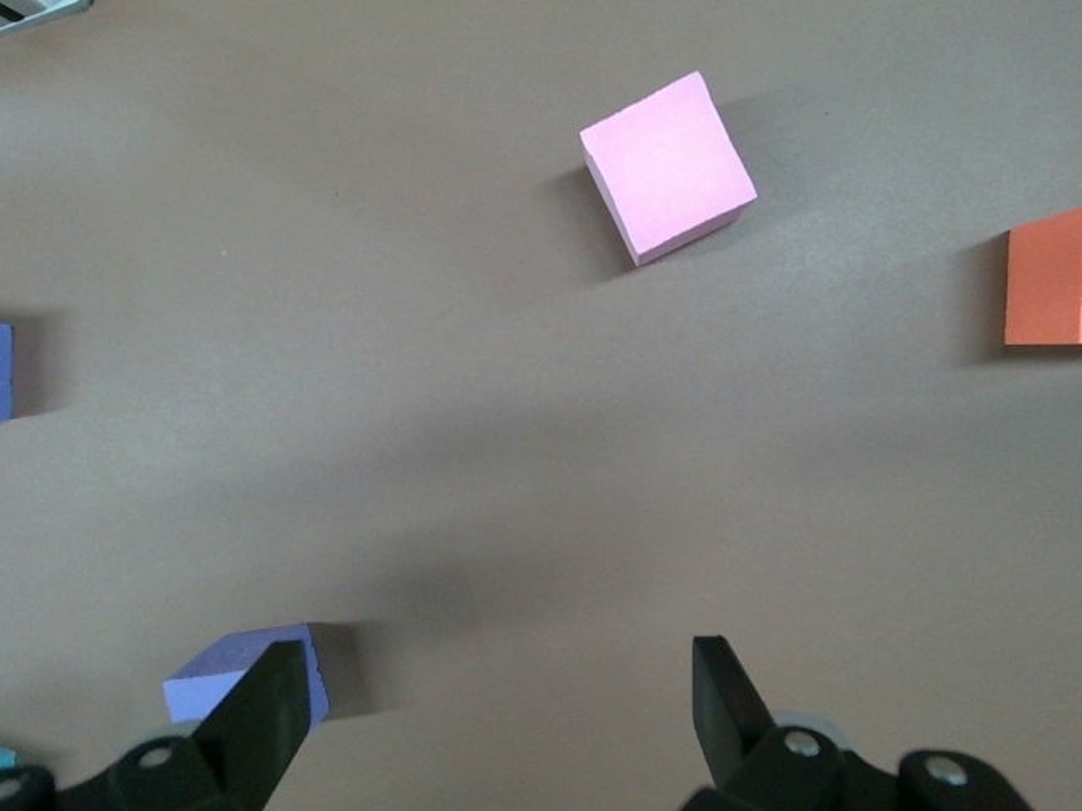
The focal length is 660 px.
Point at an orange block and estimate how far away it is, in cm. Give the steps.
Position in the image: (1045, 245)
Opposite edges: (1043, 220), (1043, 343)
Size in the image = 343 - 220 = 123 px
Physical size ~ 5.8 cm
Distance = focal length * physical size / size in the image = 660 * 5.8 / 123 = 31.1 cm
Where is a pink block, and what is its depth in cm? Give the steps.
Position in the image: (670, 176)
Opposite edges: (605, 199), (729, 139)
Size in the image = sqrt((729 - 605)**2 + (199 - 139)**2) = 138 px
Physical size ~ 6.0 cm
Distance = focal length * physical size / size in the image = 660 * 6.0 / 138 = 28.7 cm
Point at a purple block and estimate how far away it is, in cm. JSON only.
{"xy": [196, 688], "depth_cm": 35.4}
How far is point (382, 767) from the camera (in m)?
0.408
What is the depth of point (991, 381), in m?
0.340
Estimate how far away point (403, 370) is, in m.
0.382
